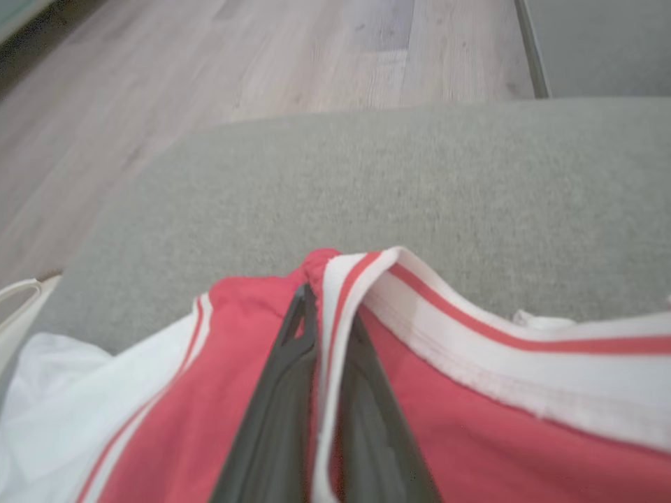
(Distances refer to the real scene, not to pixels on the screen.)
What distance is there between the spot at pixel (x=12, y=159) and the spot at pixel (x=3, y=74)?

685 mm.

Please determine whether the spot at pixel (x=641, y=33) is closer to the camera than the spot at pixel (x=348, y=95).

Yes.

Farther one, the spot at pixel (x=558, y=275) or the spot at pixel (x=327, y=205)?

The spot at pixel (x=327, y=205).

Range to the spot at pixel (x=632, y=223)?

142 mm.

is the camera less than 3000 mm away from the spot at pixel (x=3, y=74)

Yes.

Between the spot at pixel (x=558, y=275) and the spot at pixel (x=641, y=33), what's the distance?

406 mm.

